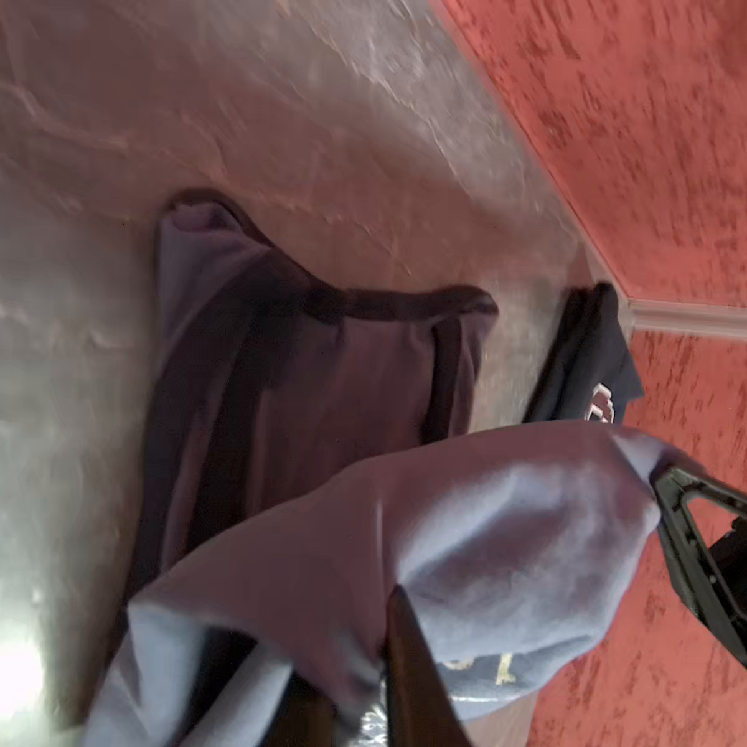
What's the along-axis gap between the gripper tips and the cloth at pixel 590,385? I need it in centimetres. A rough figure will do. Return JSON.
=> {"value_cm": 31}
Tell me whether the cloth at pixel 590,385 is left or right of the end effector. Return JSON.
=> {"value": "right"}
